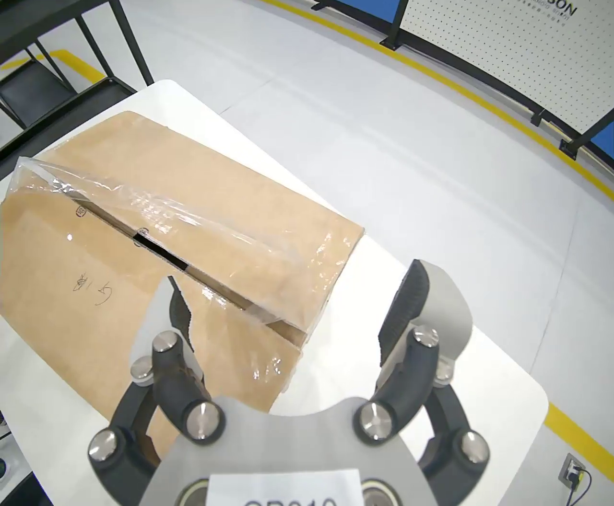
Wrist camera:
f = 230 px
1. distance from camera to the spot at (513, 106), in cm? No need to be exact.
Roughly 153 cm from the viewpoint.
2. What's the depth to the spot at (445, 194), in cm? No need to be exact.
The spot at (445, 194) sits about 120 cm away.
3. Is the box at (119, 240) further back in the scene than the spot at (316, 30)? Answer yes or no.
No.
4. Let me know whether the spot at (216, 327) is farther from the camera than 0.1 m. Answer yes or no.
Yes.
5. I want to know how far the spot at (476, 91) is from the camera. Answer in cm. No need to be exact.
Roughly 157 cm.
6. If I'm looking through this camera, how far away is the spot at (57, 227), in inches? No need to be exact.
About 8 in.
